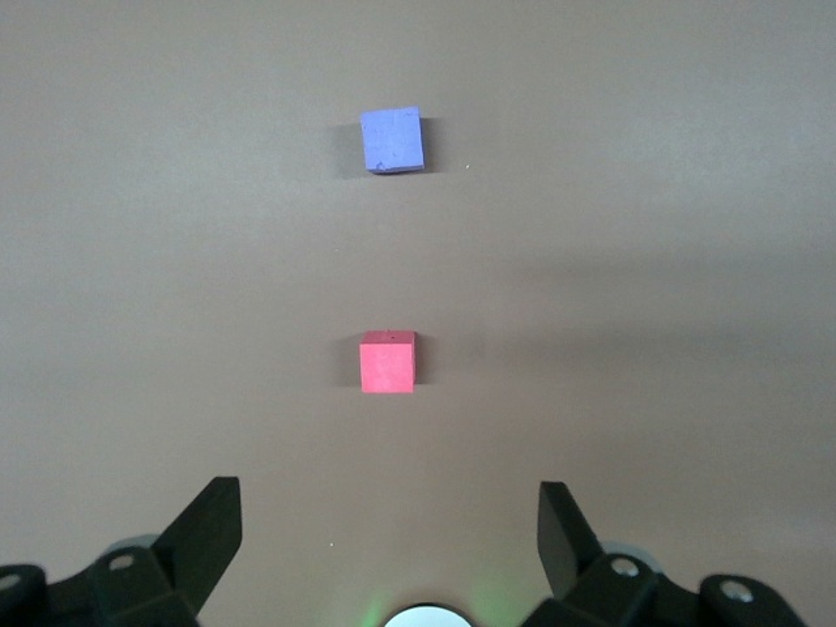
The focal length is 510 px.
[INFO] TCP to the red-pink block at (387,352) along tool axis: 41 cm
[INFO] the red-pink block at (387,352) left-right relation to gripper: left
